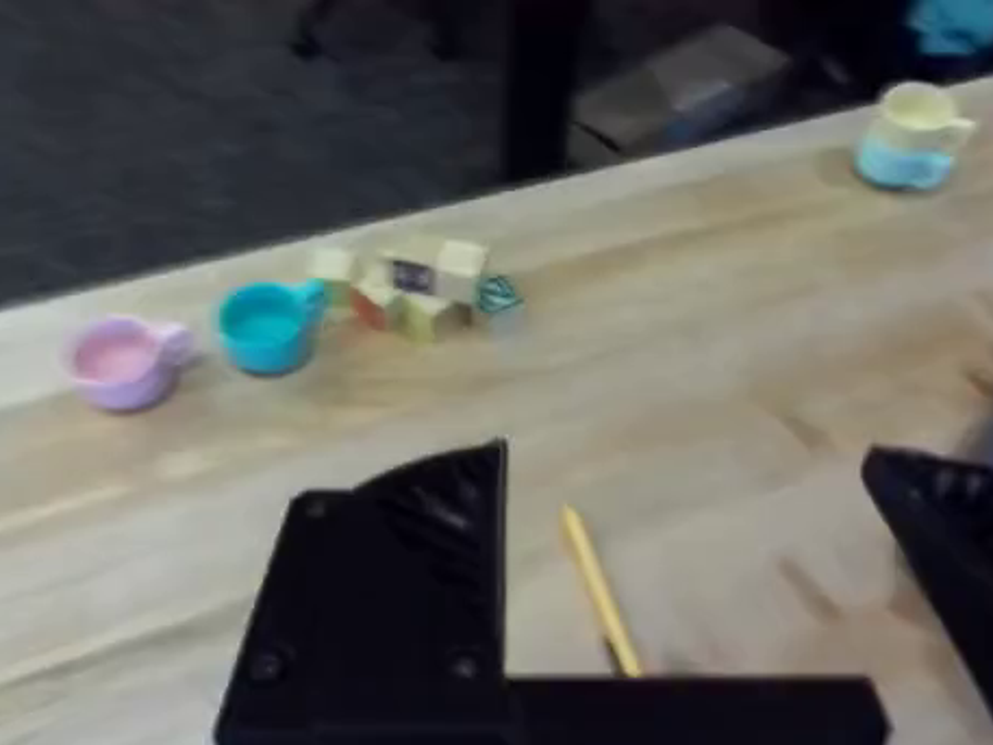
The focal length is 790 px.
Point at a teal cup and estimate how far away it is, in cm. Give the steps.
Pixel: (270, 313)
Endpoints: (220, 330), (318, 326)
Size in pixels = sqrt((318 - 220)^2 + (330 - 326)^2) = 98 px
True size: about 6.3 cm
Distance = focal length * true size / size in pixels = 790 * 6.3 / 98 = 50.8 cm
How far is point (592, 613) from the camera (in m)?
0.458
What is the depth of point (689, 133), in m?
2.000
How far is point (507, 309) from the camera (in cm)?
54.8
